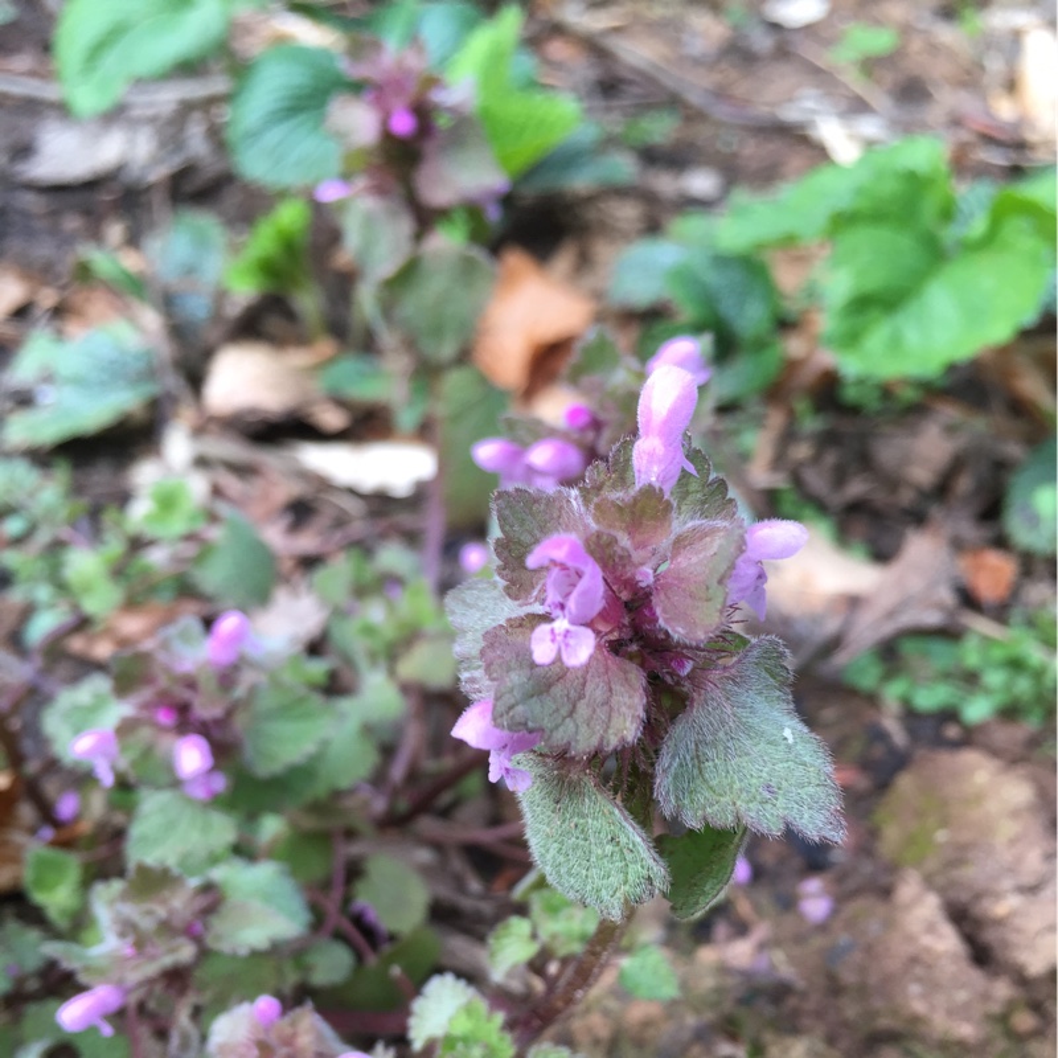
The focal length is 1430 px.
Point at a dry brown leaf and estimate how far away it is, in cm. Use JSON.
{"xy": [269, 384], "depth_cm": 33.8}
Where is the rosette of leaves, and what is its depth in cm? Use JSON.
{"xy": [643, 694], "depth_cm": 13.5}
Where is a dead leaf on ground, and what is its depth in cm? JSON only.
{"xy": [369, 464], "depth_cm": 32.6}
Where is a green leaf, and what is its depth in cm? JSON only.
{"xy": [747, 754], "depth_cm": 13.6}
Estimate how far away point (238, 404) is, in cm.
33.1
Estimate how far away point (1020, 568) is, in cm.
29.3
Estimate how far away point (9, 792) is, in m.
0.238
